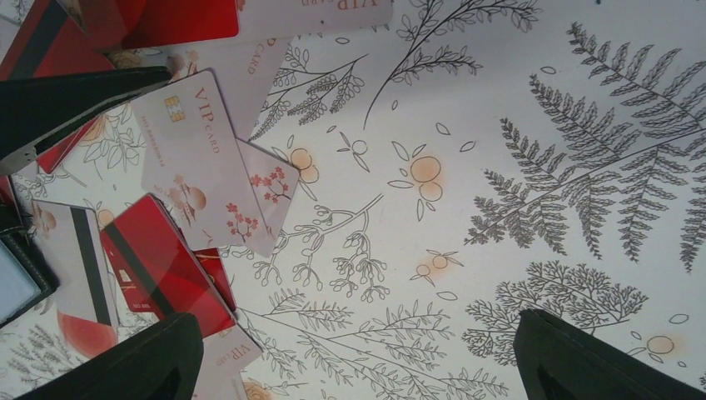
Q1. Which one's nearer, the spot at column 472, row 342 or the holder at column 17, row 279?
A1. Pretty sure it's the spot at column 472, row 342.

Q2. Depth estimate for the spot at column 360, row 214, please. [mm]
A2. I'd say 167 millimetres.

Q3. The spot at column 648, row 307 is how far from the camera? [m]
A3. Depth: 0.144 metres.

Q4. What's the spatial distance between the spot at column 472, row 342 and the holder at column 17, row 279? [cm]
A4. About 29.6 centimetres apart.

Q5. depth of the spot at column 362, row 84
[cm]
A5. About 14.9 centimetres.

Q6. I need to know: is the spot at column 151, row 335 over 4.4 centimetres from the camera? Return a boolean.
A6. true

